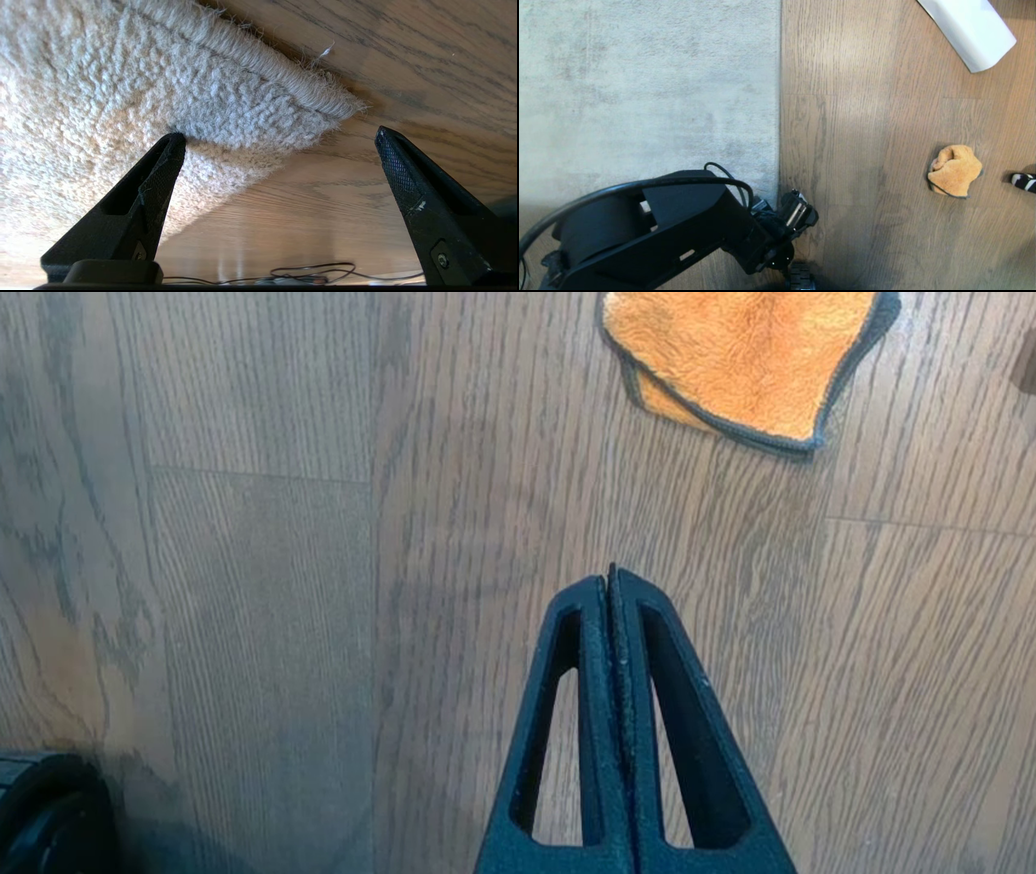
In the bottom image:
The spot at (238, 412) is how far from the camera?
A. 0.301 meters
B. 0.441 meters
B
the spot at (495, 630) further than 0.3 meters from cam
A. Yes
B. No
A
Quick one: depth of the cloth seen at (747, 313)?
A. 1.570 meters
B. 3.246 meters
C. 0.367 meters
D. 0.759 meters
C
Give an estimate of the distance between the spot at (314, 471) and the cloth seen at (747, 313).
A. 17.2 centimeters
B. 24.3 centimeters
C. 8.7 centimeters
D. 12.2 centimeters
B
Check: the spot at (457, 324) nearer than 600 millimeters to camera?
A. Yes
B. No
A
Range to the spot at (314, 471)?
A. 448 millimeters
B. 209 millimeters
A
